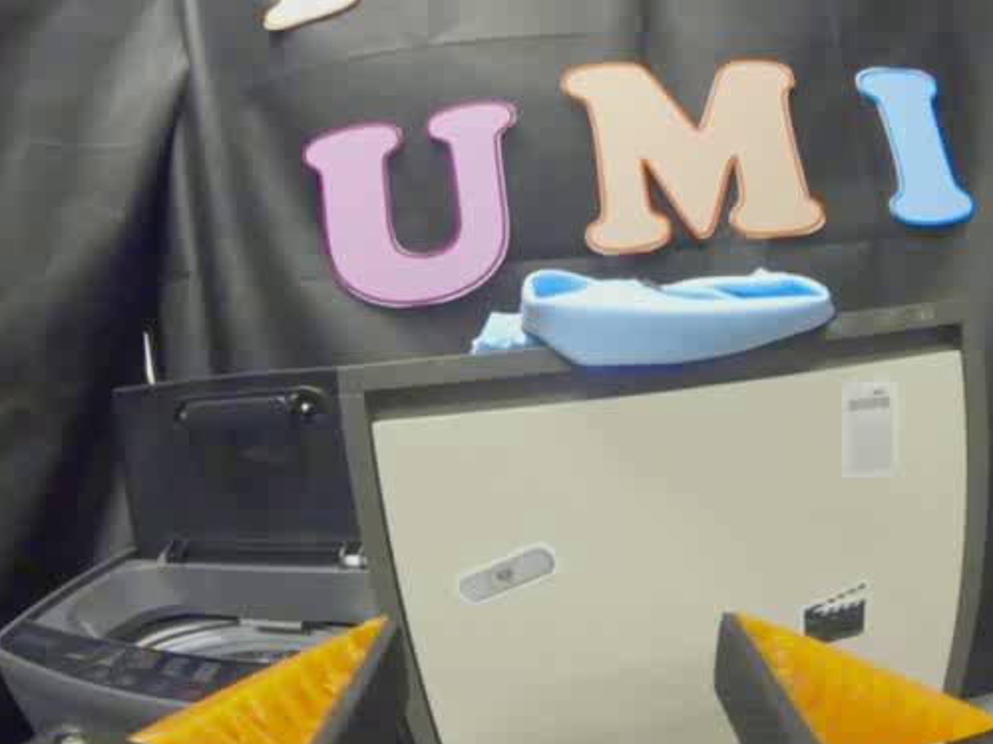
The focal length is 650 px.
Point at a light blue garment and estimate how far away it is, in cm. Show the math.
Location: (611, 321)
Endpoints: (520, 318), (828, 318)
Span in pixels = 828 - 520 = 308 px
True span: about 16.2 cm
Distance from the camera = focal length * true span / span in pixels = 650 * 16.2 / 308 = 34.2 cm
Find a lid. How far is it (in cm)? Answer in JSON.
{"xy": [231, 440], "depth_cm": 60.8}
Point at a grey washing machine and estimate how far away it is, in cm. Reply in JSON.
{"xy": [231, 589], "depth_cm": 56.6}
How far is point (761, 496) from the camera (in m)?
0.34
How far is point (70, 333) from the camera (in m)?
0.62
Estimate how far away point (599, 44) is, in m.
0.81
